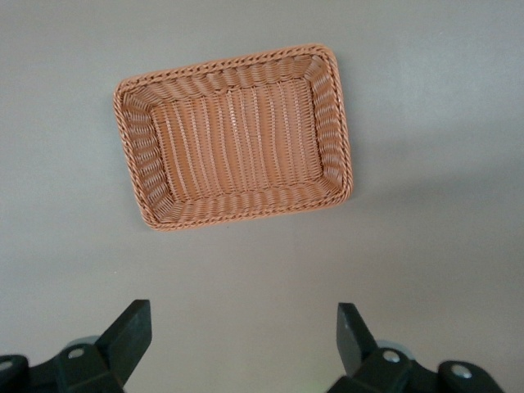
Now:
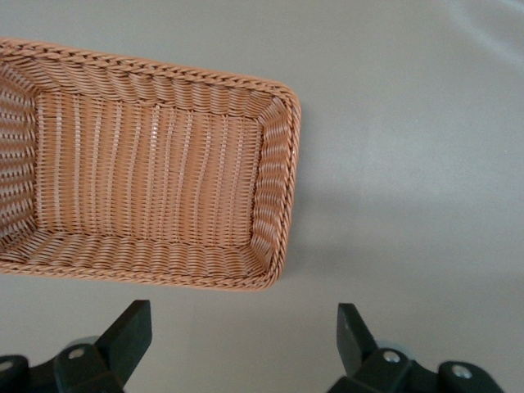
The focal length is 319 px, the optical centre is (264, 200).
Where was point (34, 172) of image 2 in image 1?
[162, 163]
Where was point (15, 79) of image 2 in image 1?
[137, 104]
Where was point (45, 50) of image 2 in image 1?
[152, 77]
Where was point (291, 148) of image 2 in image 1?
[336, 90]
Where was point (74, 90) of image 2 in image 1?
[172, 99]
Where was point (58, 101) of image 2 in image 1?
[163, 110]
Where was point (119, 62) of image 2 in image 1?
[198, 69]
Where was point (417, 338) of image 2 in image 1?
[487, 221]
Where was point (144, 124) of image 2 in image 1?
[223, 107]
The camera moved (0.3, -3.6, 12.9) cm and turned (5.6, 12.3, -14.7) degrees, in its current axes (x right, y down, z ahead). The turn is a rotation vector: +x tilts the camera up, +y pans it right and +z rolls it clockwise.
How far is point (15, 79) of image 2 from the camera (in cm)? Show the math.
Match in image 1: (137, 104)
Lens distortion: small
With the camera's turn undone = (137, 104) rotated by (-5.6, -12.3, 14.7) degrees = (84, 88)
Disparity in x = 84 - 15 = 69 px
Pixels from centre = 84 - 264 = -180 px
Depth = (focal length * move right - pixels from centre * move ahead) / disparity = (319 * 0.3 - (-180) * 12.9) / 69 = (95.7 - (-2322)) / 69 = 2417.7 / 69 = 35.0 cm
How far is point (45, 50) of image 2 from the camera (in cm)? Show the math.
Match in image 1: (152, 77)
Lens distortion: small
With the camera's turn undone = (152, 77) rotated by (-5.6, -12.3, 14.7) degrees = (109, 68)
Disparity in x = 109 - 45 = 64 px
Pixels from centre = 109 - 264 = -155 px
Depth = (focal length * move right - pixels from centre * move ahead) / disparity = (319 * 0.3 - (-155) * 12.9) / 64 = (95.7 - (-1999.5)) / 64 = 2095.2 / 64 = 32.7 cm
